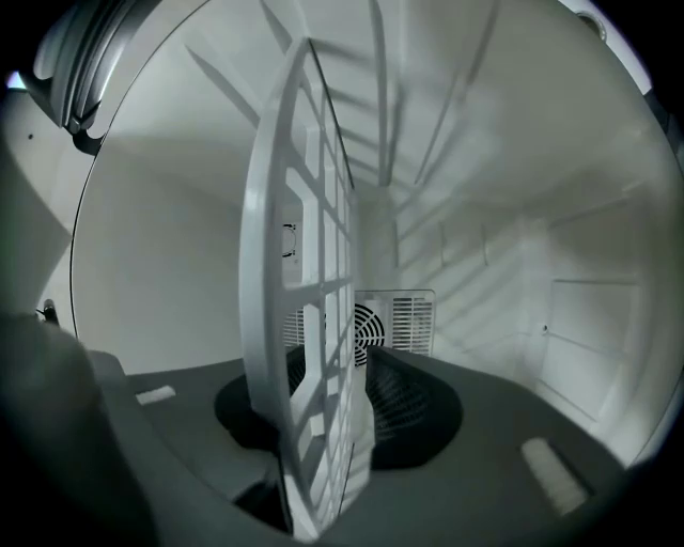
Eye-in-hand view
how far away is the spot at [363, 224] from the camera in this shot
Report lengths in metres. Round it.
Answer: 0.19 m.
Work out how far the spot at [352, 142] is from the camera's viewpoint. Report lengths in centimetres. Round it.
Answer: 11 cm.
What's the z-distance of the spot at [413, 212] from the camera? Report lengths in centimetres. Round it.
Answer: 18 cm.
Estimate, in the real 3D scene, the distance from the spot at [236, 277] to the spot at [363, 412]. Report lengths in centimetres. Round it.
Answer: 25 cm.
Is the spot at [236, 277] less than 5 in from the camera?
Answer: Nope.
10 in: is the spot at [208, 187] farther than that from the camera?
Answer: Nope.
